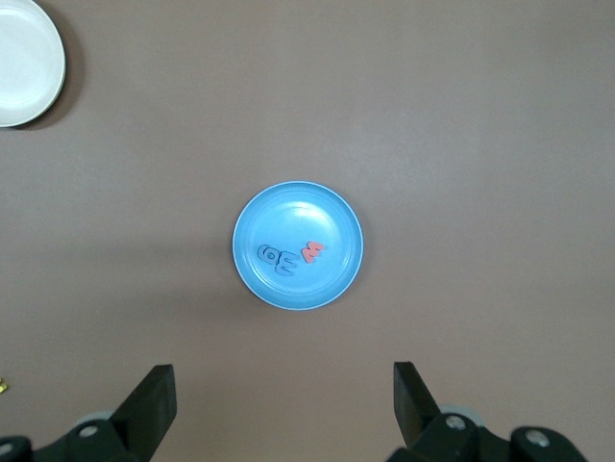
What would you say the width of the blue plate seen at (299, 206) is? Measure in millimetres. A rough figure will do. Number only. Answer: 200
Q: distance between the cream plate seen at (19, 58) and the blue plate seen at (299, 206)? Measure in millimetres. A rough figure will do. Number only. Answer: 481
